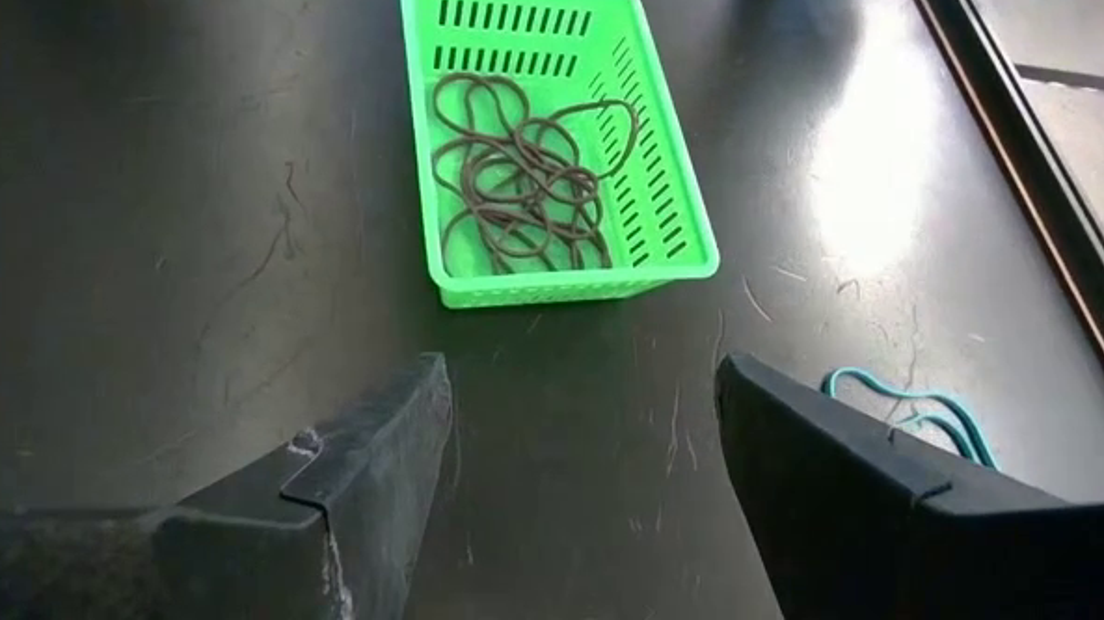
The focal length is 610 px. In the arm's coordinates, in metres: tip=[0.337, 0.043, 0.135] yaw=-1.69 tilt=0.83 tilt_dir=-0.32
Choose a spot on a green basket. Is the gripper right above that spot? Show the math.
Green basket: at (548, 32)
Going straight down, the gripper lands at: (485, 493)
Gap right in the image ≈ 0.017 m
Gap up in the image ≈ 0.213 m
Image right, in the arm's axes = (cos(yaw), sin(yaw)) = (cos(-1.69), sin(-1.69)) = (-0.119, -0.993)
Image up, in the arm's axes = (-sin(yaw), cos(yaw)) = (0.993, -0.119)
Move = gap right · image right + gap up · image up = 0.017 · (-0.119, -0.993) + 0.213 · (0.993, -0.119) = (0.209, -0.042) m
Goal = tip + move = (0.337, 0.043) + (0.209, -0.042) = (0.546, 0.001) m
Length of the move = √(0.209² + (-0.042)²) = 0.213 m
Lined up (within 0.02 m)? 0.213 ≥ 0.02, so no
